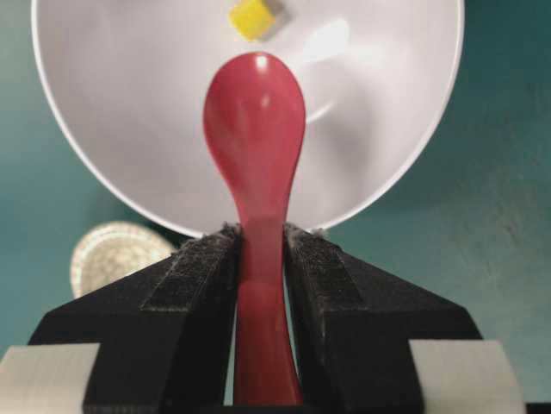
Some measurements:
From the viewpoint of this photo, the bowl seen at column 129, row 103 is 0.227 m away.
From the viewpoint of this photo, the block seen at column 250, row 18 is 0.223 m away.
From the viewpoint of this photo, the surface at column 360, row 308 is 0.085 m away.
